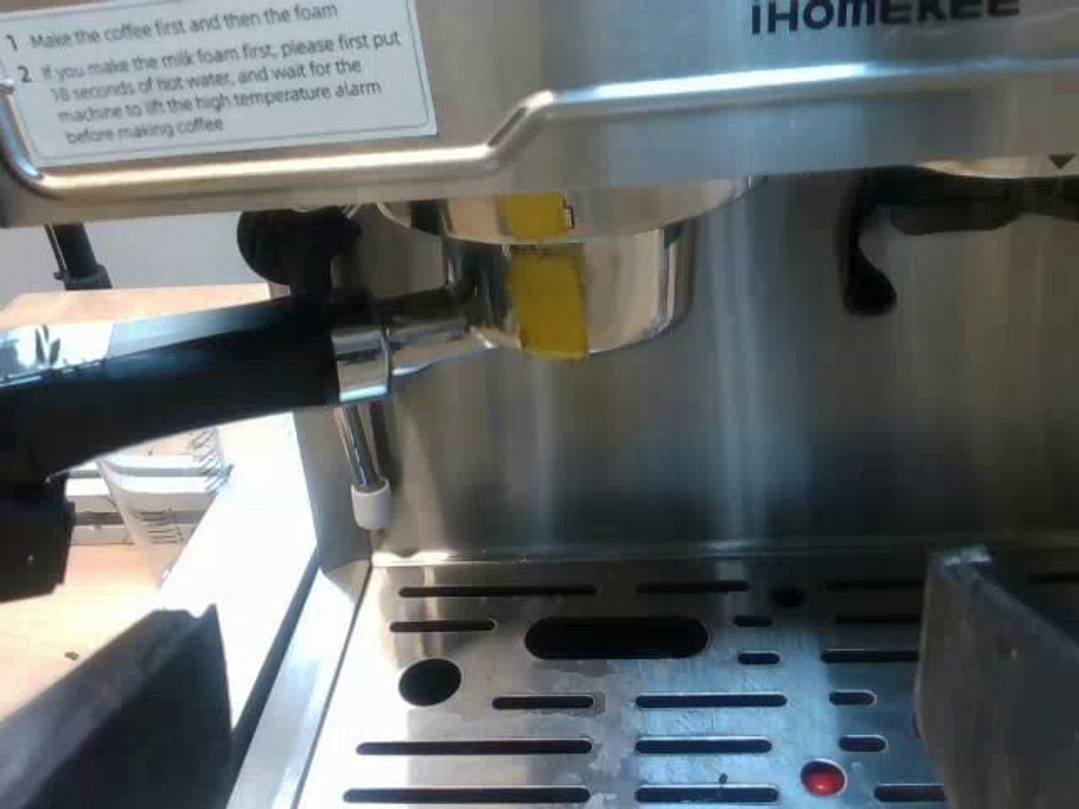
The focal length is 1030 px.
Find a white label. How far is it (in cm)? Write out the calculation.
Position in the image: (166, 76)
Endpoints: (14, 89), (422, 56)
Size in pixels = √((422 - 14)² + (89 - 56)²) = 409 px
Real size ≈ 6.8 cm
Depth = focal length × real size / size in pixels = 1030 × 6.8 / 409 = 17.1 cm
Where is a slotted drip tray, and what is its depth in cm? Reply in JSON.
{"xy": [624, 683], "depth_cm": 30.2}
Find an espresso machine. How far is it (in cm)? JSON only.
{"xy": [665, 599], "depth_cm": 33.1}
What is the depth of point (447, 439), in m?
0.335
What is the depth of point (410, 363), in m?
0.248
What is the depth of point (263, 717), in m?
0.311
